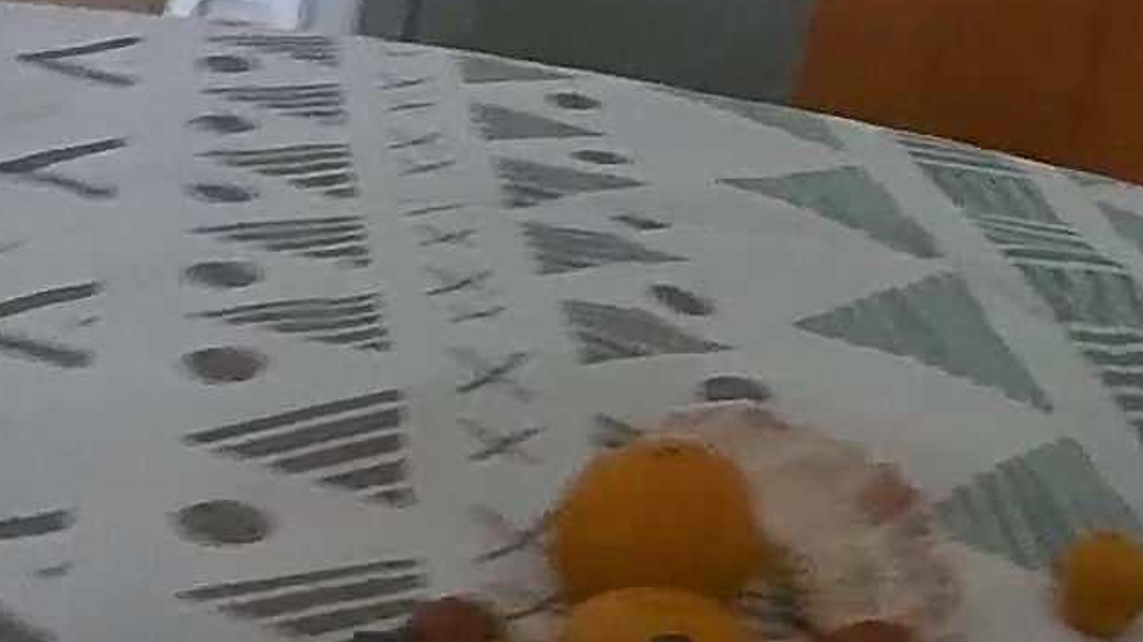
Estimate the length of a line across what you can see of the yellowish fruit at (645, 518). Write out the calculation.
Physical size ≈ 4.1 cm
Edges: (547, 522), (752, 514)
Apparent size = √((752 − 547)² + (522 − 514)²) = 205 px
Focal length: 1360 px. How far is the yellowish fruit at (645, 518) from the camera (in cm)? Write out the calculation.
Distance = focal length × physical size ÷ apparent size = 1360 × 4.1 ÷ 205 = 27.2 cm
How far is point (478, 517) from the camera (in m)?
0.29
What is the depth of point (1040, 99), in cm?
80.7
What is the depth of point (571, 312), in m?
0.36
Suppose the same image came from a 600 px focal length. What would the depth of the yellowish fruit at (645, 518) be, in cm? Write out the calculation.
Distance = focal length × physical size ÷ apparent size = 600 × 4.1 ÷ 205 = 12.0 cm
